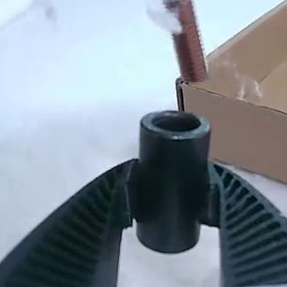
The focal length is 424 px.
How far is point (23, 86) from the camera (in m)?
0.35
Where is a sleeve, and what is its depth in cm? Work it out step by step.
Position in the image: (173, 143)
Edges: (165, 253), (177, 111)
Apparent size = √((177 - 165)² + (253 - 111)²) = 143 px
Physical size ≈ 4.3 cm
Distance from the camera = focal length · physical size / apparent size = 424 · 4.3 / 143 = 12.7 cm
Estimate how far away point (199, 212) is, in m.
0.12
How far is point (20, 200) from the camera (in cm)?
22.6
